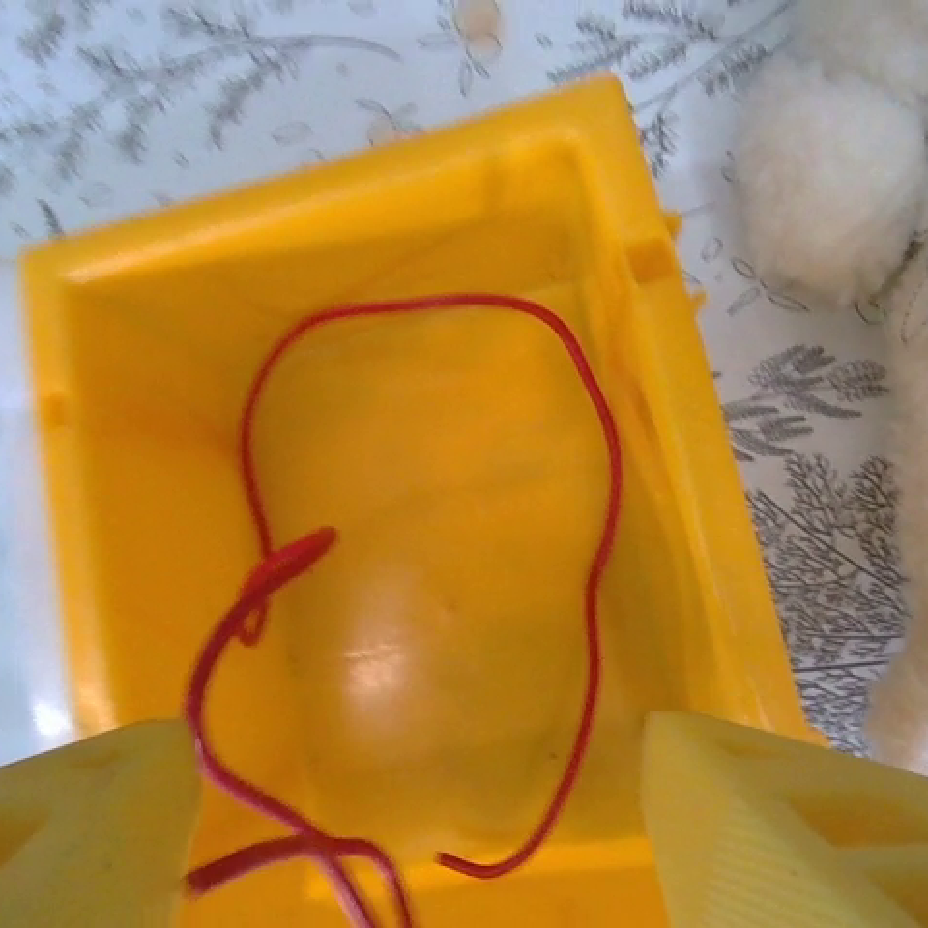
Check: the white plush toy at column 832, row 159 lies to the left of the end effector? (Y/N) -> N
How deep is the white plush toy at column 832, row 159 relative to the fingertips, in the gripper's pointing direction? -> 0.098 metres
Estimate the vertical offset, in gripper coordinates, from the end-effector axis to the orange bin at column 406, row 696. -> down: 0.070 metres
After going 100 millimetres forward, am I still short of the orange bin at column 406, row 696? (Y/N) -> N
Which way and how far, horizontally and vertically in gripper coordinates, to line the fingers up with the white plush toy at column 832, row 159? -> right: 0.088 metres, up: 0.063 metres
